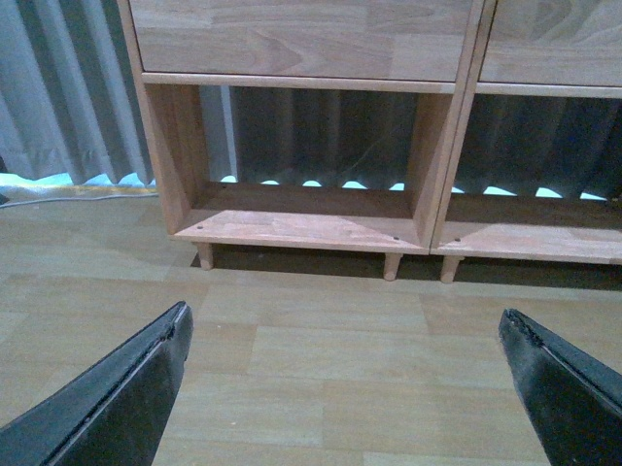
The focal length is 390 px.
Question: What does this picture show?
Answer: Two dark gripper fingers reach in from the lower corners over a light wood floor, with wooden cabinets on short legs standing in front of a grey corrugated wall or curtain.

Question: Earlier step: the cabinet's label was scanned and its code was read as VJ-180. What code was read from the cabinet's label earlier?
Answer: The code read from the label was VJ-180.

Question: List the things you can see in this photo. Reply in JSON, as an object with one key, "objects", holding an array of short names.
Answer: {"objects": ["wooden cabinets with open lower shelves", "wood floor", "grey corrugated wall or curtain", "pale cable", "two dark gripper fingers"]}

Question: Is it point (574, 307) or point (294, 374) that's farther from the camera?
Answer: point (574, 307)

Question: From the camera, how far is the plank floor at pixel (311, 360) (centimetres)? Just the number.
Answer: 74.0

